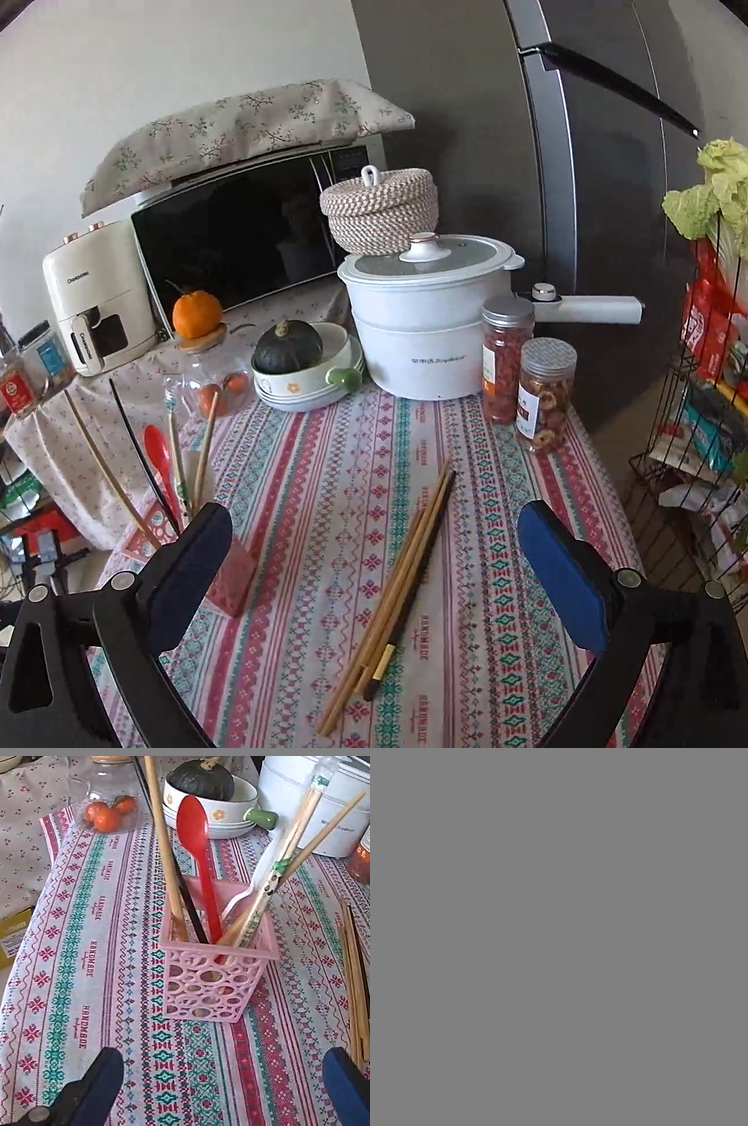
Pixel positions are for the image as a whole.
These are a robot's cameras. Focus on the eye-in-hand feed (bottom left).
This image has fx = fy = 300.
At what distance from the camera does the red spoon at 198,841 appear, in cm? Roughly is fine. Close to 22 centimetres.
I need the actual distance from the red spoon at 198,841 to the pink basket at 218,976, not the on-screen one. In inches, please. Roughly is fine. Around 4 inches, point to point.
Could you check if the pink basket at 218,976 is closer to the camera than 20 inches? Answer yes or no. yes
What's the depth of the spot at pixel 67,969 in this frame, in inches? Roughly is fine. I'd say 11 inches.
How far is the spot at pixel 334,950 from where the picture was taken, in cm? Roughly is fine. I'd say 34 centimetres.
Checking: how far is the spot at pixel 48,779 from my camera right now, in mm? About 470 millimetres from the camera.
